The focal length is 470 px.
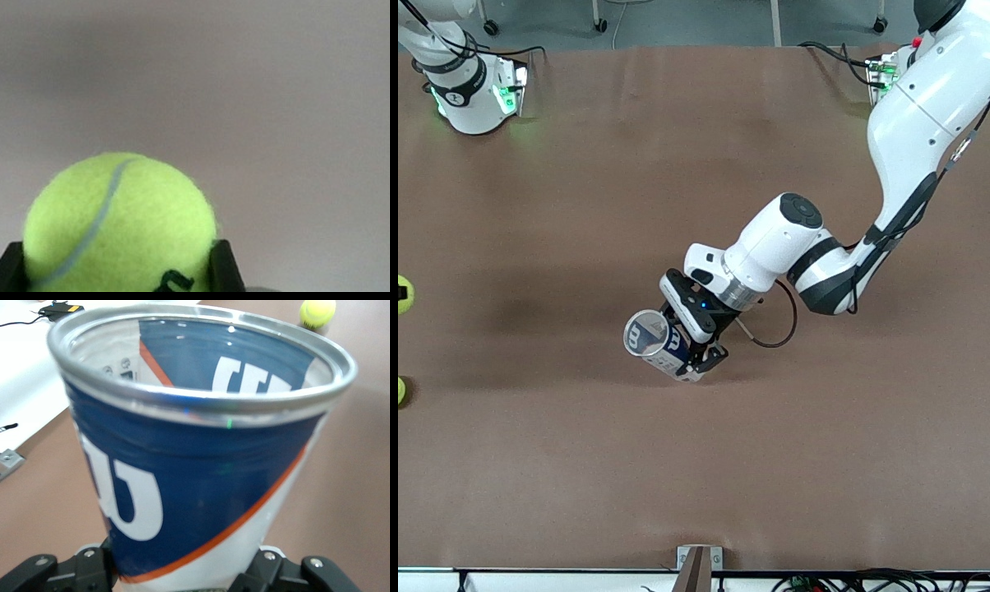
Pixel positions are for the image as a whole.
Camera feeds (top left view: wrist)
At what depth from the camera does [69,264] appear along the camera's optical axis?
0.127 m

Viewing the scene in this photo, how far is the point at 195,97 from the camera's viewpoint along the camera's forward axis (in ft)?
1.336

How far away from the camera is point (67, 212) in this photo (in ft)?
0.438

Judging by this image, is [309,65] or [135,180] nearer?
[135,180]

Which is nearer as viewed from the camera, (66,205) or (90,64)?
(66,205)

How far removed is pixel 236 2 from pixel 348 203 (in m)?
0.219

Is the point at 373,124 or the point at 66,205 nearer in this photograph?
the point at 66,205

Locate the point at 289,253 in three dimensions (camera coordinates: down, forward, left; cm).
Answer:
(10.8, 49.9, -9.4)

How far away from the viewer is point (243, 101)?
0.404 meters

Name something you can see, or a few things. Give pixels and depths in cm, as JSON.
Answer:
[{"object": "held ball", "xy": [119, 260], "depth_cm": 12.6}]

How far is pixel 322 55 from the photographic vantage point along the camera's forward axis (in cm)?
37.3

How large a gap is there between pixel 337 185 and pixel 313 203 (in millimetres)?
30

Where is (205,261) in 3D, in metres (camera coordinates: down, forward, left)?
(0.033, 0.139, -0.003)

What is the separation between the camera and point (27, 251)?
14.0 centimetres

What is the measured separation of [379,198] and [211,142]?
16.1 cm

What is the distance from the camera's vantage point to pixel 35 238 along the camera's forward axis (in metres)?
0.136

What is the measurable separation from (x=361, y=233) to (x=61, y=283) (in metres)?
0.399

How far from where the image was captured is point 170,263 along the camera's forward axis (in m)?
0.130
